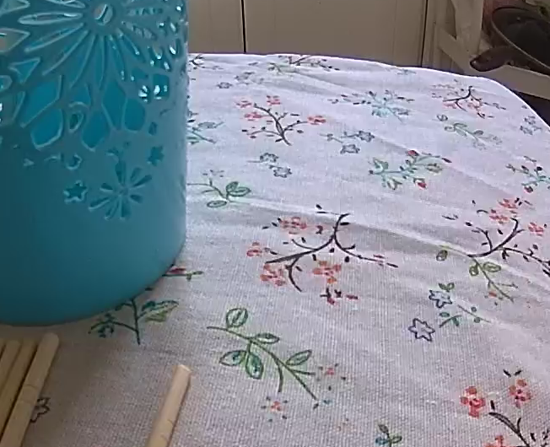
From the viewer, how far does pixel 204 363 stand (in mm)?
150

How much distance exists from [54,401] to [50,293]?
35mm

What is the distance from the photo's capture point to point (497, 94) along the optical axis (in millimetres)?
369

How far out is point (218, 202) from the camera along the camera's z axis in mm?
221

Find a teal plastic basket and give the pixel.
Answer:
(14,78)

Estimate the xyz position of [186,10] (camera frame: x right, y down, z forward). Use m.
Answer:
(-0.022, -0.065, 0.147)

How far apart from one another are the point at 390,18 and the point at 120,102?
0.992m

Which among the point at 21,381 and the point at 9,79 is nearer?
the point at 9,79

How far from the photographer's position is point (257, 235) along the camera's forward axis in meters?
0.204

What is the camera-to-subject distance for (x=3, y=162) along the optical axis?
119 mm

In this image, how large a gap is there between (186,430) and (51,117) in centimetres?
9.0

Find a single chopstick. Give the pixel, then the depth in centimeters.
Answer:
(162, 415), 13.4 centimeters

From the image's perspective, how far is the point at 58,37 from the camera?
0.357ft

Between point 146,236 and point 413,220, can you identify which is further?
point 413,220

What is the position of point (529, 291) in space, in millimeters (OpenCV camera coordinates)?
(104, 20, 191)

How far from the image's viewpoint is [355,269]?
7.57 inches

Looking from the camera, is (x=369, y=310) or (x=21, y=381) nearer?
(x=21, y=381)

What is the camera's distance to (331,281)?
18.6 centimetres

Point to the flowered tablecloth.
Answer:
(428,305)

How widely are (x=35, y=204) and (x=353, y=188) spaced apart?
0.486 ft
